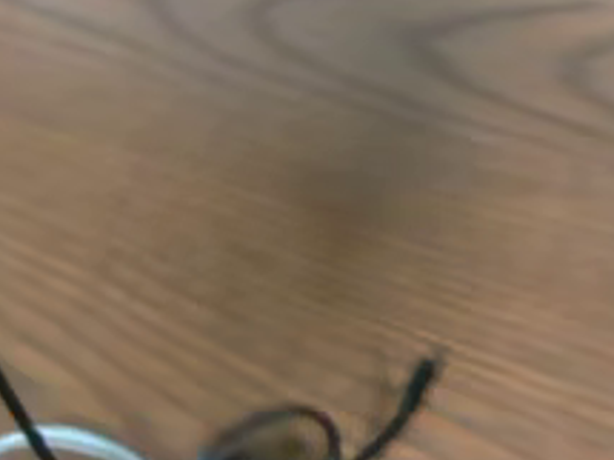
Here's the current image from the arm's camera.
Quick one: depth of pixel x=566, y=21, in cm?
Approximately 46.6 cm
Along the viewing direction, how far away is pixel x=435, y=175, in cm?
Approximately 45.1 cm
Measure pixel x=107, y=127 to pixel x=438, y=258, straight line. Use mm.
Approximately 237 mm
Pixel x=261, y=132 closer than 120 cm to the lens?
Yes
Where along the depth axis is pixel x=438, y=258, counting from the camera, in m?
Approximately 0.426 m
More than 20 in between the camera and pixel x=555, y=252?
No
